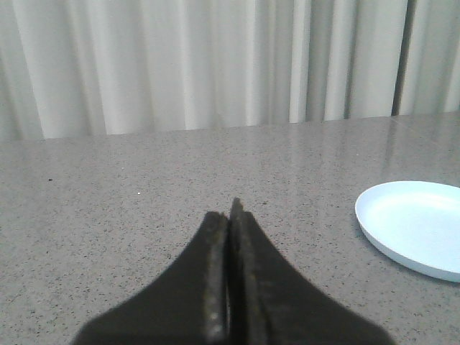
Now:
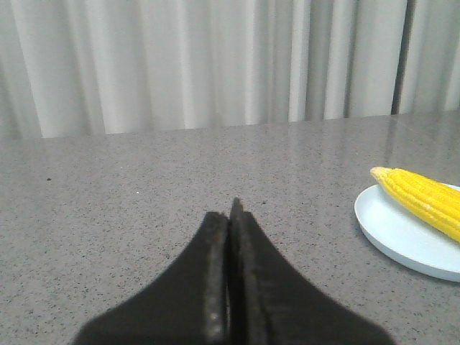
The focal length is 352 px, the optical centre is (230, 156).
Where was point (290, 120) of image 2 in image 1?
[291, 121]
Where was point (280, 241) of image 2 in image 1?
[281, 242]
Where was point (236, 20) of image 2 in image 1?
[236, 21]
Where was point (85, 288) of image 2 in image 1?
[87, 288]
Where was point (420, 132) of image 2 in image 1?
[420, 133]
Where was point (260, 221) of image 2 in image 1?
[261, 222]
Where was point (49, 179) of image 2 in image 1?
[50, 179]
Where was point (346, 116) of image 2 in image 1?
[346, 117]
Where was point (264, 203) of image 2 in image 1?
[264, 203]
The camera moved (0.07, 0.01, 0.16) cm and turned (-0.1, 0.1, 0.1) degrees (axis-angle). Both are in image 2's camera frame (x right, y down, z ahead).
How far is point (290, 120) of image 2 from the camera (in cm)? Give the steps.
Match in image 1: (291, 121)
Lens distortion: small
With the camera's turn undone = (291, 121) rotated by (0.1, -0.1, -0.1) degrees = (290, 120)
Disparity in x = 290 - 290 = 0 px, too small to triangulate
Depth by eye ≈ 82.4 cm
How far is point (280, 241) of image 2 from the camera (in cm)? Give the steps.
Match in image 1: (281, 242)
Lens distortion: small
With the camera's turn undone = (281, 242) rotated by (0.1, -0.1, -0.1) degrees = (281, 241)
Disparity in x = 281 - 280 = 1 px, too small to triangulate
Depth by eye ≈ 40.7 cm
